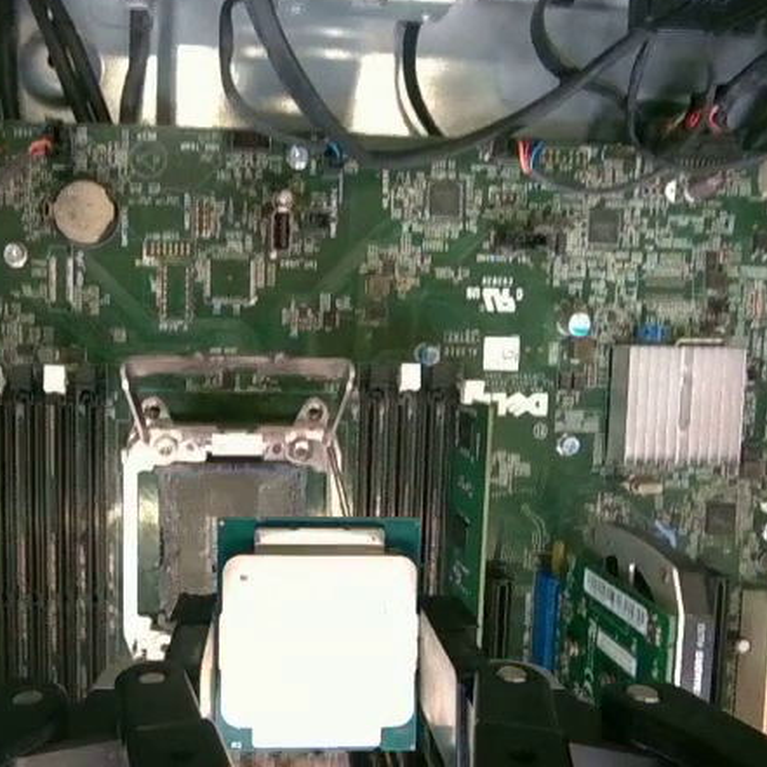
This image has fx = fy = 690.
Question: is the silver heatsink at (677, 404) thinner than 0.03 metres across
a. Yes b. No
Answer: b

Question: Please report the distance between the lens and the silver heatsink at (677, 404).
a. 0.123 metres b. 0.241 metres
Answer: b

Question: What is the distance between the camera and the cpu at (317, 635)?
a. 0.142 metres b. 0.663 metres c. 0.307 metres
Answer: a

